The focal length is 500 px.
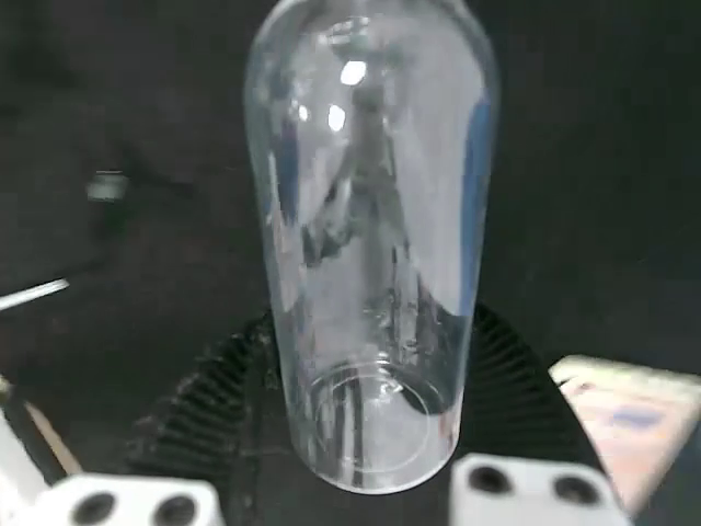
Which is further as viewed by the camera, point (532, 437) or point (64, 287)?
point (64, 287)

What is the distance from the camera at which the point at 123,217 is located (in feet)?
0.554

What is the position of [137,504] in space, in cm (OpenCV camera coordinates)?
(-3.1, 3.7, 7.5)

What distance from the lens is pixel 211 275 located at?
0.590 ft

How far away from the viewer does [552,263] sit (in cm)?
19.1

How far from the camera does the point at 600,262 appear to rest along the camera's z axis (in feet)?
0.632

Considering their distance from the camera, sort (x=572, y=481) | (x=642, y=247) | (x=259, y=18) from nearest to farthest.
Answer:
(x=572, y=481) < (x=259, y=18) < (x=642, y=247)

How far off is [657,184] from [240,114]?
0.493 feet

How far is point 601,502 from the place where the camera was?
2.87 inches

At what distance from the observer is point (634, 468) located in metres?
0.237

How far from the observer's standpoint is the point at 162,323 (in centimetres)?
18.6

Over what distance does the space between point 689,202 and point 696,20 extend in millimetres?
64

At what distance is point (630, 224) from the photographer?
7.37 inches

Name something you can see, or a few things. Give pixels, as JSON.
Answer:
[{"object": "glossy transparent bottle", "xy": [372, 252]}]

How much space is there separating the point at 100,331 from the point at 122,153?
68mm

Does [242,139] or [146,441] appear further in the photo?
[242,139]

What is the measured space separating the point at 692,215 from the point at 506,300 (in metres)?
0.075

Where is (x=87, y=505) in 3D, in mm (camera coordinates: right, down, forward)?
(-39, 37, 75)
